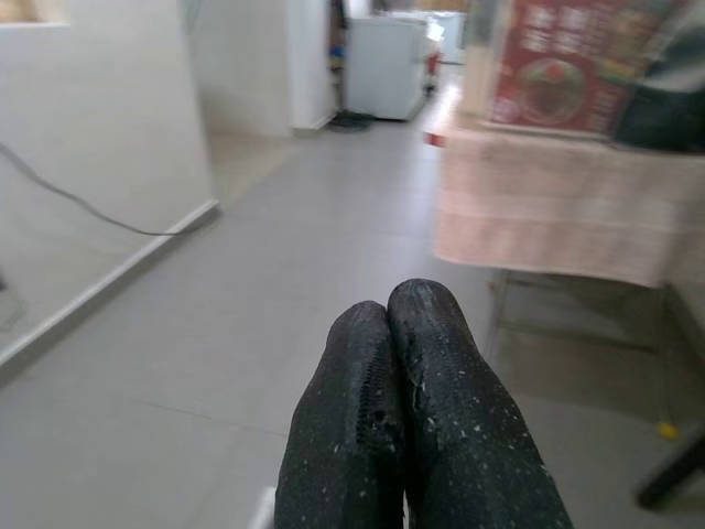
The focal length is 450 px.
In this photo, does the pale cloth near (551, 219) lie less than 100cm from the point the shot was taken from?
Yes

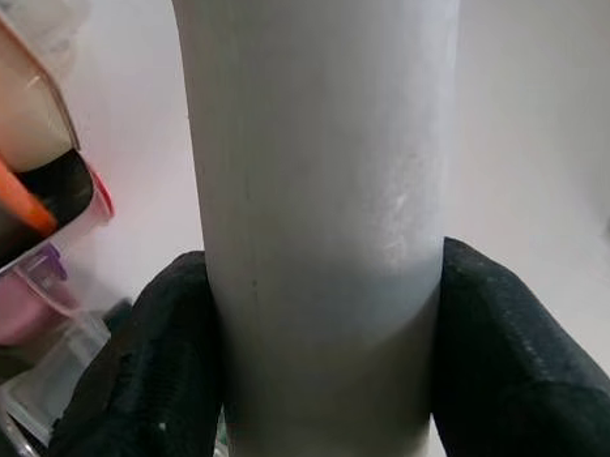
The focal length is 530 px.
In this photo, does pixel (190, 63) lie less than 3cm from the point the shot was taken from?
No

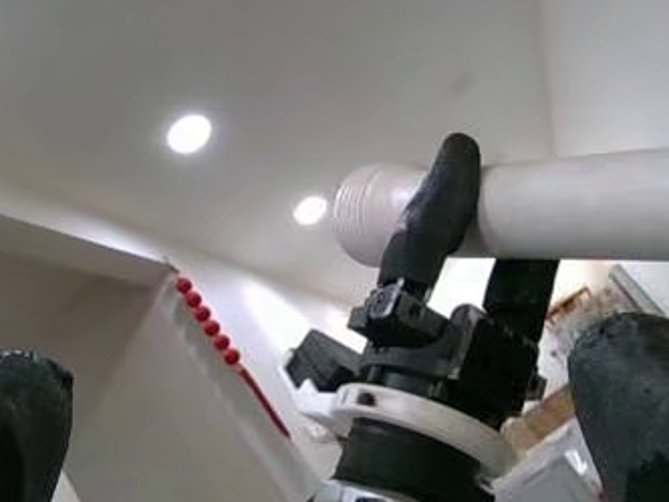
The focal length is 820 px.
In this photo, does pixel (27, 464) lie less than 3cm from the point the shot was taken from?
No

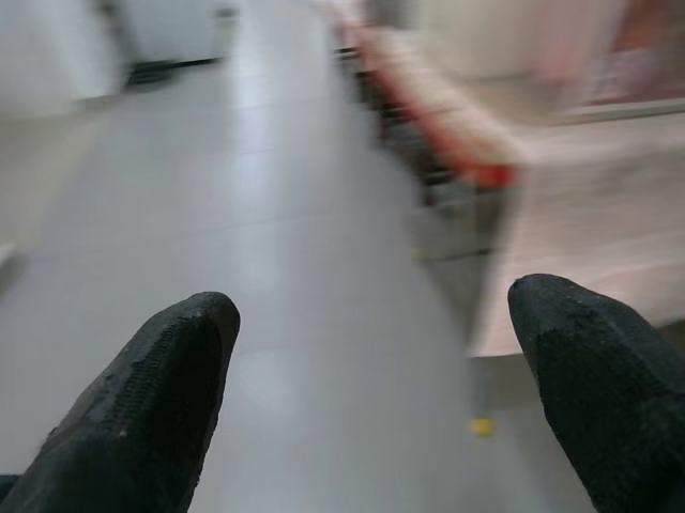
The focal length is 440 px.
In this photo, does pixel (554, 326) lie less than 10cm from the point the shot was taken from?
Yes

